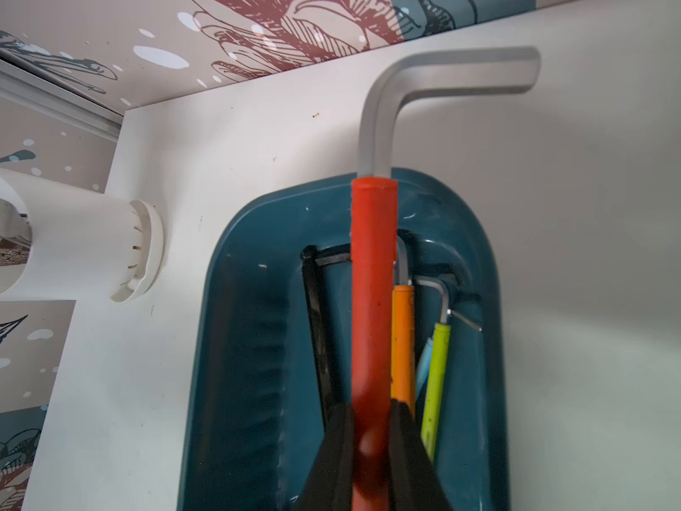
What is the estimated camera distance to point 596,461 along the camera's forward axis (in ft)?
0.38

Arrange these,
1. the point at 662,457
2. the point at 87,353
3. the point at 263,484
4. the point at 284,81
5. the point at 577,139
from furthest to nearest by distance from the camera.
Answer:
1. the point at 87,353
2. the point at 284,81
3. the point at 263,484
4. the point at 577,139
5. the point at 662,457

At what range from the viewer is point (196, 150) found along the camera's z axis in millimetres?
348

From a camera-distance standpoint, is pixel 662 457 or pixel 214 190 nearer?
pixel 662 457

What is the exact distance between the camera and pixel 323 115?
24.4 centimetres

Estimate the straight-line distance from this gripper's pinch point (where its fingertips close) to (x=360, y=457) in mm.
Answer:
19

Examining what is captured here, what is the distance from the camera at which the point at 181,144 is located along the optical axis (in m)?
0.37

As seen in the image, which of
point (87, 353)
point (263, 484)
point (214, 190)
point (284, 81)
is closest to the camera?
point (263, 484)

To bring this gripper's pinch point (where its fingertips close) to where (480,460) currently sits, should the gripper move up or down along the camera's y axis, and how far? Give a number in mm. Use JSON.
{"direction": "down", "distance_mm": 47}

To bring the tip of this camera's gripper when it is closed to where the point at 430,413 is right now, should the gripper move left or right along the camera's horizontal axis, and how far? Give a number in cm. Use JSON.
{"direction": "right", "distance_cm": 3.9}

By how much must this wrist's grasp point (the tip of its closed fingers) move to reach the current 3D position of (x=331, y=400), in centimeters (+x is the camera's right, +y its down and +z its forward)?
(-1.4, 3.6, 9.0)

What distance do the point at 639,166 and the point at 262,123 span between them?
0.28 metres

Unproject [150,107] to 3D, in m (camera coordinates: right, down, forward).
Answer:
(-0.270, -0.197, 0.436)

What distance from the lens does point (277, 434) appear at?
0.21 meters

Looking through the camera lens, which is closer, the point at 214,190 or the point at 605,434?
the point at 605,434

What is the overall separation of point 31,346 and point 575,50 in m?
0.74

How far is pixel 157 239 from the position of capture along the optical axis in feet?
1.12

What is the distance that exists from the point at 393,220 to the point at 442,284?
0.311ft

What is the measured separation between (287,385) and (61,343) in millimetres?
522

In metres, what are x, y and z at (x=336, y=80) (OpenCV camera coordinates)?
(-0.003, -0.138, 0.242)

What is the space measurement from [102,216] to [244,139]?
0.518ft

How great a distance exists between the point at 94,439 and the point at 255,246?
1.184 feet

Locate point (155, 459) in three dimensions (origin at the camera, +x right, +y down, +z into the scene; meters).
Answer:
(-0.176, 0.183, 0.295)

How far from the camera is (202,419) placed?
17.3 centimetres

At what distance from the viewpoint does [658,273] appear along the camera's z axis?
4.48 inches

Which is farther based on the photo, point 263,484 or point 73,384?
point 73,384

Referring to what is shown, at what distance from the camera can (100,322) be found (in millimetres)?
412
